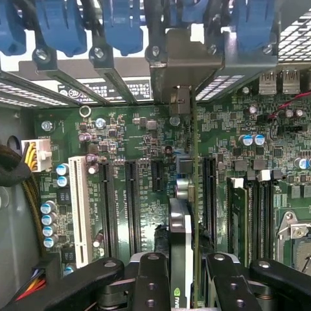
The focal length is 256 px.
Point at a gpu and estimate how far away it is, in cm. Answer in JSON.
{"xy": [181, 259], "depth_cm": 12.8}
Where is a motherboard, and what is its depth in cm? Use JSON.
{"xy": [137, 168], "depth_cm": 20.3}
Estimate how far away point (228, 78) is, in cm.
11.3
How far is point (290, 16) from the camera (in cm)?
9.6
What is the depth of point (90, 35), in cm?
8.7
